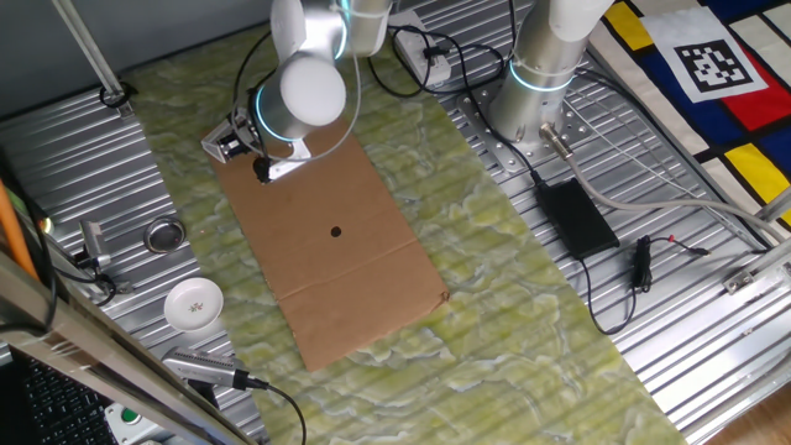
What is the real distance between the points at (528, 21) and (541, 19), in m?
0.047
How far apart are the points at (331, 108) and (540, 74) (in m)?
0.472
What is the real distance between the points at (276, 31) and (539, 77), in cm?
49.8
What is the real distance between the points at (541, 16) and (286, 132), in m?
0.474
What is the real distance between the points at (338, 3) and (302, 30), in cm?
8.2
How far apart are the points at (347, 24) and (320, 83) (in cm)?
14.4
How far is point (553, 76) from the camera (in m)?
1.059
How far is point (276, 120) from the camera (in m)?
0.851
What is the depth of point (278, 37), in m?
0.844
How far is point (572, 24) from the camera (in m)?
0.942
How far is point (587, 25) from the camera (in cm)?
95.9
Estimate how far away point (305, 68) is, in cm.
75.9
